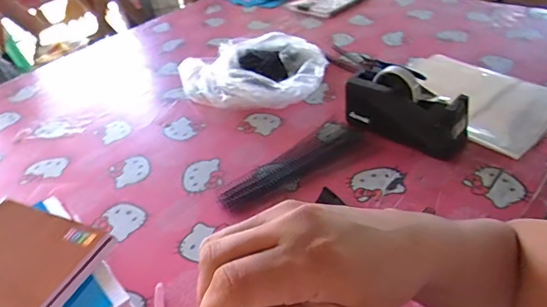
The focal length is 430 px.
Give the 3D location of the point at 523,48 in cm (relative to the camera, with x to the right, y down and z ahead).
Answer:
(60.2, -25.3, 104.0)

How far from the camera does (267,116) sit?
2.803 feet

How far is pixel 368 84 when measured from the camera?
2.424 ft

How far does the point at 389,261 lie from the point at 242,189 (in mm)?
498

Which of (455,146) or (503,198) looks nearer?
(503,198)

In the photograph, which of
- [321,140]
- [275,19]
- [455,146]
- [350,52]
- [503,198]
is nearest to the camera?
[503,198]

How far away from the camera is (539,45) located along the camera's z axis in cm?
104.9

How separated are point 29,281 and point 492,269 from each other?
1.649ft

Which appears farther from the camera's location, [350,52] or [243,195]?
[350,52]

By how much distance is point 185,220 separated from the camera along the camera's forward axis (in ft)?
2.17

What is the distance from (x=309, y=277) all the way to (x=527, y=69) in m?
0.86

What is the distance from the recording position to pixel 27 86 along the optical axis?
1100 millimetres

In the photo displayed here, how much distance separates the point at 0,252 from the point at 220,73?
51.4 centimetres

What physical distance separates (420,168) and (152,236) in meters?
0.43

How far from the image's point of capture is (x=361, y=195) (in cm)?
66.1

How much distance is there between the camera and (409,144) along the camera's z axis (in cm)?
71.7

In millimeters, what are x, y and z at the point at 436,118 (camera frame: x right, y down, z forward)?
(251, -54, 665)

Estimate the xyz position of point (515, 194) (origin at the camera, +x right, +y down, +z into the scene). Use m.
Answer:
(0.354, 0.060, 0.631)

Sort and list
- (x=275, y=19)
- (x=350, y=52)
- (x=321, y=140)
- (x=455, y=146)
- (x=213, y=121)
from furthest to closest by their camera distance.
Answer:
(x=275, y=19)
(x=350, y=52)
(x=213, y=121)
(x=321, y=140)
(x=455, y=146)

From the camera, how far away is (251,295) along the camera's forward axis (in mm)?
173

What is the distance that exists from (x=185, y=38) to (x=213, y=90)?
0.46 meters

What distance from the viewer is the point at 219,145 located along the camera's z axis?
815 millimetres
